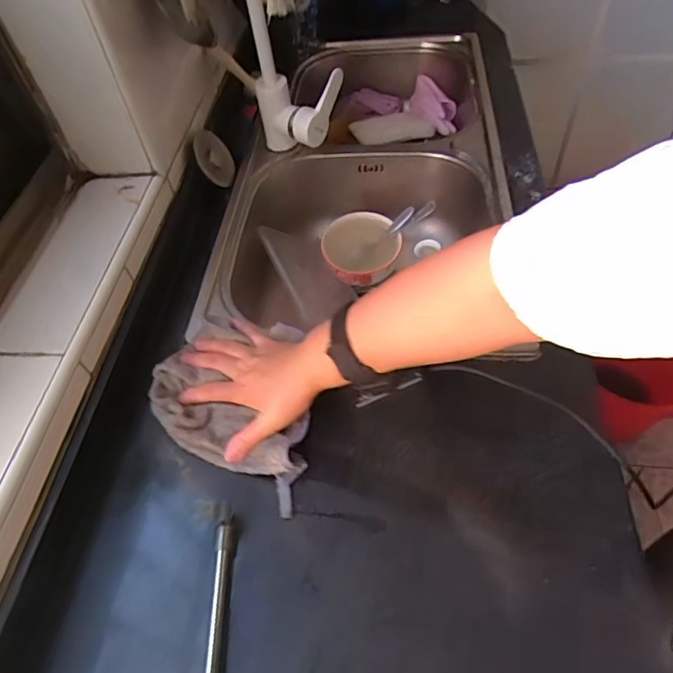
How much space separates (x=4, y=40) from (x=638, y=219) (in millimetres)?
627

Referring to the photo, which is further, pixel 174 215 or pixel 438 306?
pixel 174 215

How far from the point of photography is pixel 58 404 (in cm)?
48.8

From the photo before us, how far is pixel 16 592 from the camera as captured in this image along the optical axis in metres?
0.42

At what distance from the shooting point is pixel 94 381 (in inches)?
20.74

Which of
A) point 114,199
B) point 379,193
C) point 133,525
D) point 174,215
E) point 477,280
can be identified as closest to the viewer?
point 477,280

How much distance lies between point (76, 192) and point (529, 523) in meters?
0.66

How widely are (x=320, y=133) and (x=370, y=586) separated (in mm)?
648

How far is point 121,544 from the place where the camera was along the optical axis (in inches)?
18.57

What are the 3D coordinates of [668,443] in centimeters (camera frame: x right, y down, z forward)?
(29.5, 9.4, 47.6)

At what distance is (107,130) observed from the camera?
62.4cm

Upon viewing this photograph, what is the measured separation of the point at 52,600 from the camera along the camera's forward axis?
0.44 m

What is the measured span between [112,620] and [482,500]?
1.093ft

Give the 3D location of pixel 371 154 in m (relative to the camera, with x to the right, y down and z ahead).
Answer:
(0.058, -0.302, 0.843)

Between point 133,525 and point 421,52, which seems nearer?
point 133,525

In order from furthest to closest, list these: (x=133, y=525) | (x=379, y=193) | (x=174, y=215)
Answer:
(x=379, y=193) > (x=174, y=215) > (x=133, y=525)

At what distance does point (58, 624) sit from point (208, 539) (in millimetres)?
131

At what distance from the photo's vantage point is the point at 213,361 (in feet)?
1.81

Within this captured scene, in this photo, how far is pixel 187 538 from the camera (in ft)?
1.57

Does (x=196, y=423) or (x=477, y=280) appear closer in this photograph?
(x=477, y=280)

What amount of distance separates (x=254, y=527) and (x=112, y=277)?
1.013 feet

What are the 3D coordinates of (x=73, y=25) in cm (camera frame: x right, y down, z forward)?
(-27.9, -33.0, 52.3)

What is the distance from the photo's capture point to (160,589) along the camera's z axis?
17.86 inches
